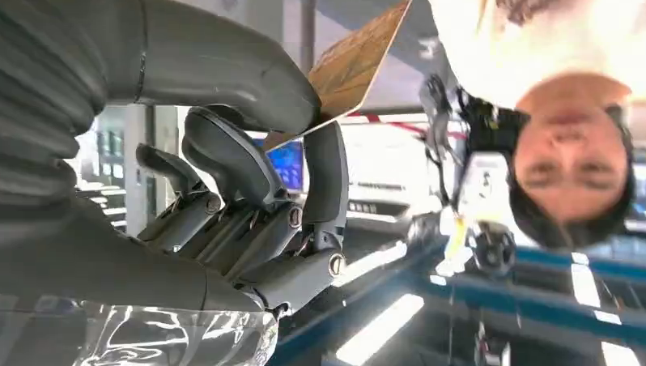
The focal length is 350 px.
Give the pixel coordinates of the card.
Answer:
(359, 58)

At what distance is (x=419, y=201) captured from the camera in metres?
7.261

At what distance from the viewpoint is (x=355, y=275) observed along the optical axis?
440.4 centimetres

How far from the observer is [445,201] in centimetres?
198.4

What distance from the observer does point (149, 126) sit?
3618mm

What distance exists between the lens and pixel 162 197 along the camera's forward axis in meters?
3.532

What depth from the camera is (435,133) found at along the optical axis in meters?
1.962

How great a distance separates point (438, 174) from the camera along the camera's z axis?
198.6cm

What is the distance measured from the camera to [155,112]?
3548 millimetres
